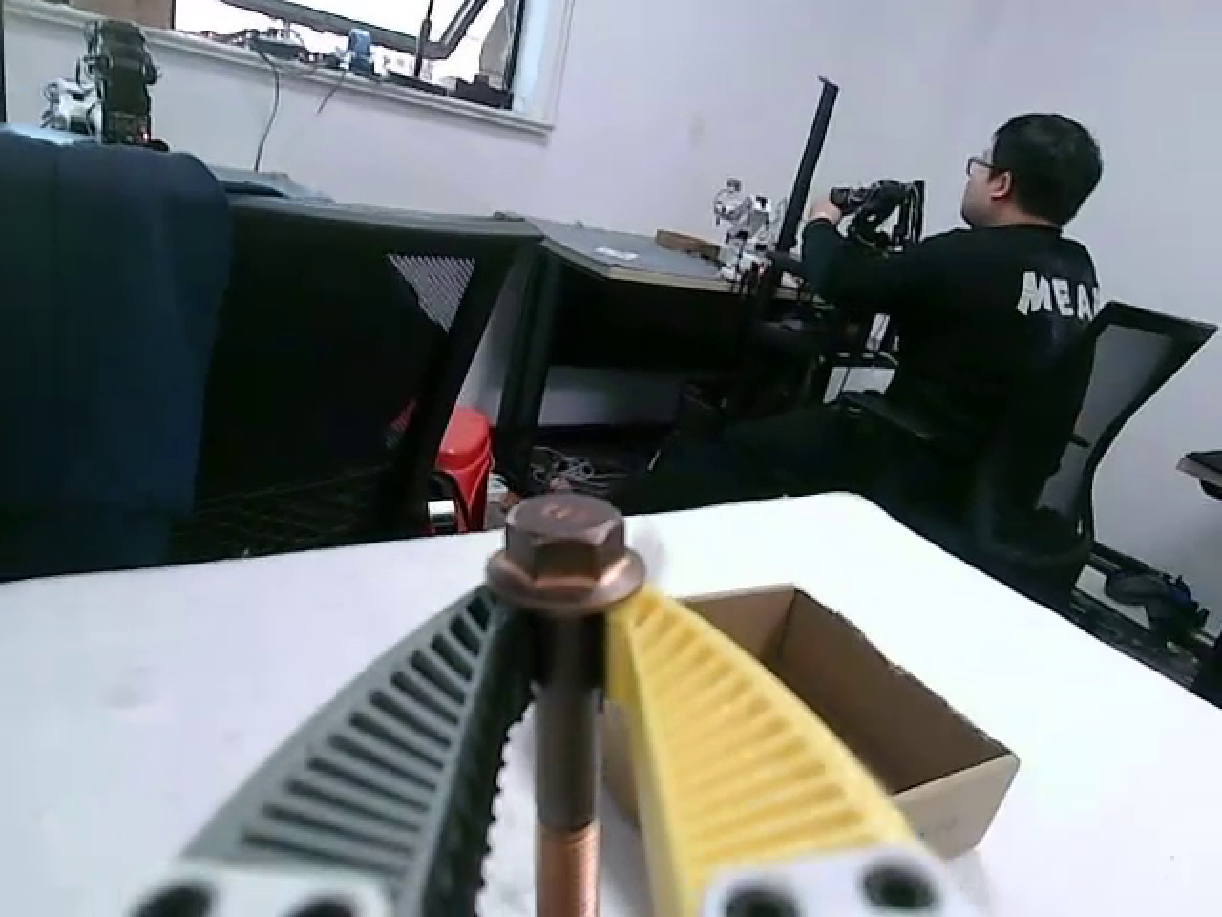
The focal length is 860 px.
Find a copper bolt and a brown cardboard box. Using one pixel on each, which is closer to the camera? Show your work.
Copper bolt: pixel (566, 564), depth ~ 11.3 cm
Brown cardboard box: pixel (833, 650), depth ~ 45.2 cm
Compare the depths: 11.3 < 45.2
Closer to the camera: copper bolt
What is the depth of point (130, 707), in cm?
36.8
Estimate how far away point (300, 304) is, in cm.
56.5
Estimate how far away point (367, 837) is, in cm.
8.0
